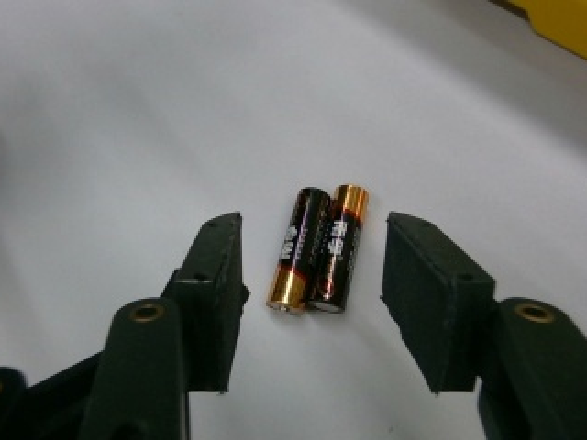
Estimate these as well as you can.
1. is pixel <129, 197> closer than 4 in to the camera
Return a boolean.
false
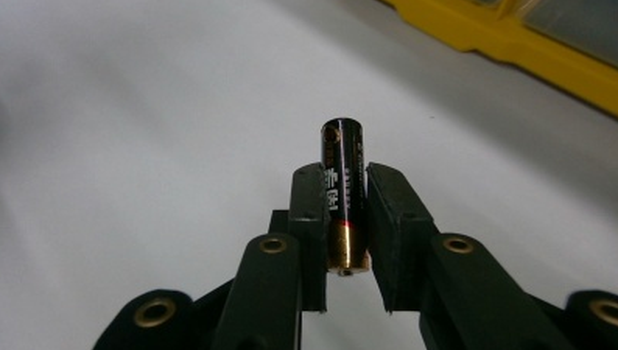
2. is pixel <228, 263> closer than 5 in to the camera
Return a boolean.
false
